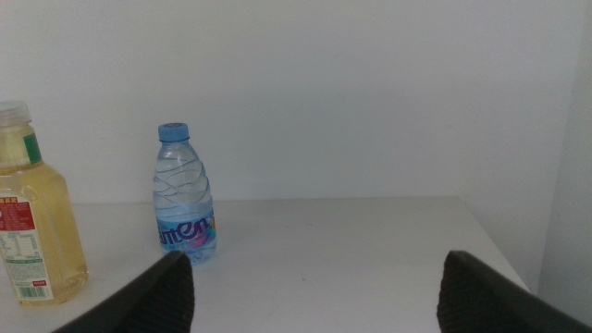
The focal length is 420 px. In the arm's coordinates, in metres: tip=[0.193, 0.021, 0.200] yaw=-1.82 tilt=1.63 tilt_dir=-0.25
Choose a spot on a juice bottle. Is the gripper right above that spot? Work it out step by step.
Juice bottle: at (32, 222)
Going straight down, the gripper lands: below the image
Gap right in the image: about -0.254 m
Gap up in the image: about 0.249 m
Image right, in the arm's axes = (cos(yaw), sin(yaw)) = (cos(-1.82), sin(-1.82)) = (-0.247, -0.969)
Image up, in the arm's axes = (-sin(yaw), cos(yaw)) = (0.969, -0.247)
Move = gap right * image right + gap up * image up = -0.254 * (-0.247, -0.969) + 0.249 * (0.969, -0.247) = (0.304, 0.185) m
New position = tip + move = (0.193, 0.021) + (0.304, 0.185) = (0.497, 0.206) m
Distance to move = sqrt(0.304^2 + 0.185^2) = 0.356 m
Lined up (within 0.02 m)? 0.356 >= 0.02, so no
